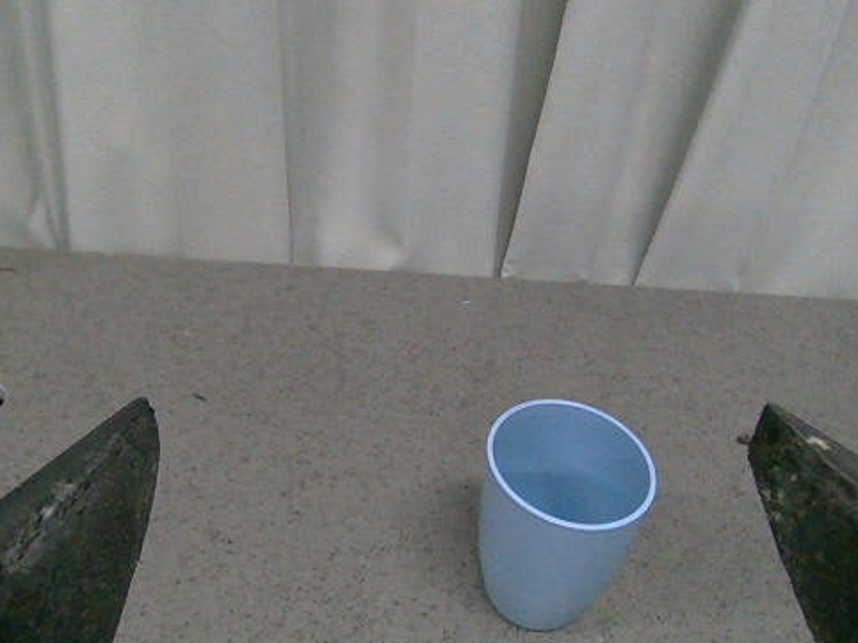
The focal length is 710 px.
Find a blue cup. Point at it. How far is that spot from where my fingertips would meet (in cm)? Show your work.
Where the fingertips would meet: pixel (446, 445), depth ~ 10.2 cm
Blue cup: pixel (572, 480), depth ~ 37.9 cm
Ahead = object depth - fingertip depth = 37.9 - 10.2 = 27.7 cm
Right of the fingertips ~ 9.2 cm
Down from the fingertips ~ 7.7 cm
Straight-line distance = sqrt(ahead**2 + right**2 + down**2) = sqrt(27.7**2 + 9.2**2 + 7.7**2) = 30.2 cm
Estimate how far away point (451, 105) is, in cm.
57.9
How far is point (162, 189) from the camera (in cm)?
63.0
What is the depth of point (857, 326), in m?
0.627
